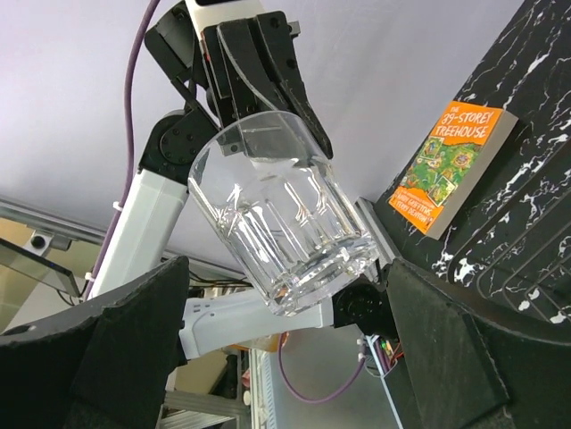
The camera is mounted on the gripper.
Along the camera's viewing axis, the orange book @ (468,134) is 508 mm out.
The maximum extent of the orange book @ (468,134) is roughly 196 mm.
